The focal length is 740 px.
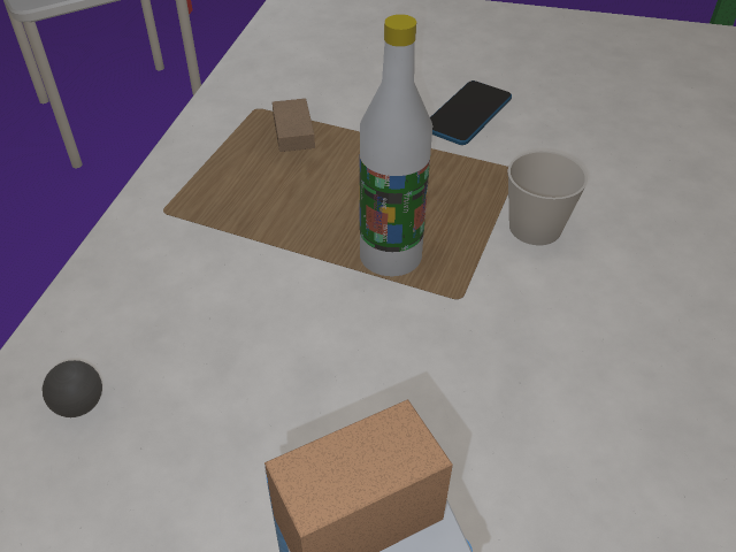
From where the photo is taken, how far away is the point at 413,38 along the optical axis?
0.694 meters

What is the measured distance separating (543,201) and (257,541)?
19.00 inches

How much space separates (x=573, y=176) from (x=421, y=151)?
0.787 feet

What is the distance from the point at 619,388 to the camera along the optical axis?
2.533 feet

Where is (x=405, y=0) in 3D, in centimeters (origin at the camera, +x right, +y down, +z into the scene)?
(6.9, -51.3, 138.1)

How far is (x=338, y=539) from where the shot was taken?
34.9 centimetres

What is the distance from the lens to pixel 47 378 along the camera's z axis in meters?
0.709

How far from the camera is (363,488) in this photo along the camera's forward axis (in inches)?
13.59

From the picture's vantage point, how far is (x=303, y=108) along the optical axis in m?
1.083

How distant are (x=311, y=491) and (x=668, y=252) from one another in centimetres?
70.3

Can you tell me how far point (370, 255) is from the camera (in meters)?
0.869

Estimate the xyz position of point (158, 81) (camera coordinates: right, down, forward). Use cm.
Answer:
(-67.5, -62.8, 235.5)

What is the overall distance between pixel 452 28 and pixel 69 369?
2.982ft

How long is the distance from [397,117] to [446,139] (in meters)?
0.348

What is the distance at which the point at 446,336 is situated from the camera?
0.818m

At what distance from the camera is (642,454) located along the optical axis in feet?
2.356

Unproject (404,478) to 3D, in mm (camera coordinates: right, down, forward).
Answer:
(17, 95, 349)

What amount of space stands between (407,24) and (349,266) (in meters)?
0.307
